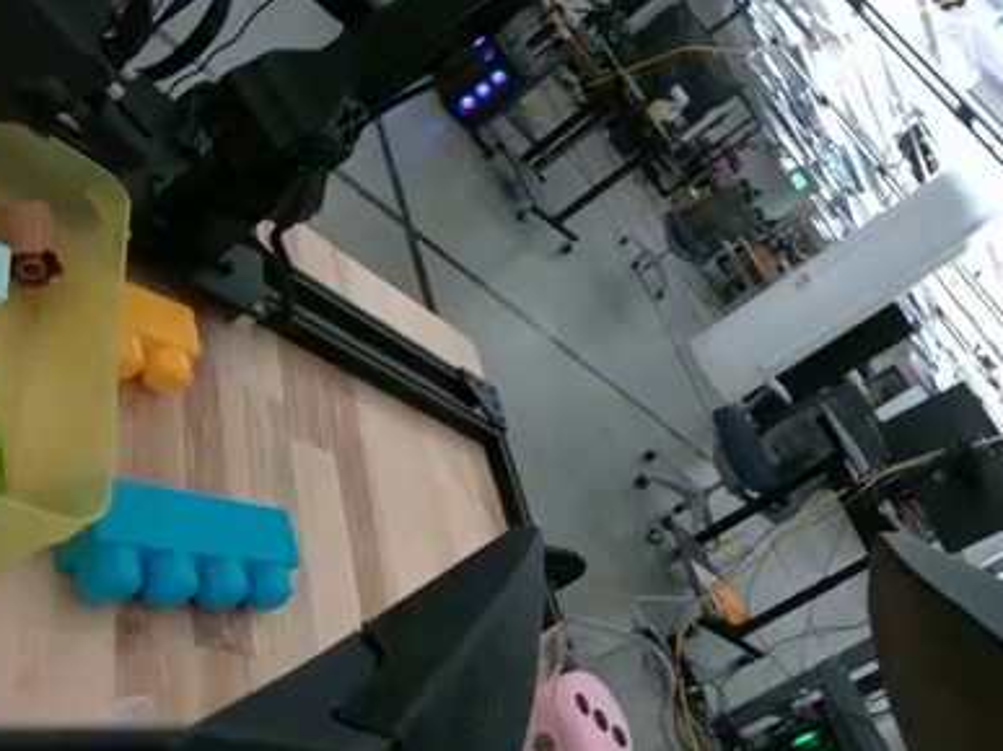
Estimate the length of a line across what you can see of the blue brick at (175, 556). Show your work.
True size ≈ 6.1 cm
Opposite edges: (173, 605), (179, 491)
Apparent size = √((179 − 173)² + (605 − 491)²) = 114 px
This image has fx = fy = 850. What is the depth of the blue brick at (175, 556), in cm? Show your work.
Depth = focal length × true size / apparent size = 850 × 6.1 / 114 = 45.5 cm
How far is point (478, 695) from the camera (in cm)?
7.6
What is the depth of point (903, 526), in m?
3.371
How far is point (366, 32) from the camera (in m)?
0.556
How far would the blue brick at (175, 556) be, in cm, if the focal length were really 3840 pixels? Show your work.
Depth = focal length × true size / apparent size = 3840 × 6.1 / 114 = 205.5 cm
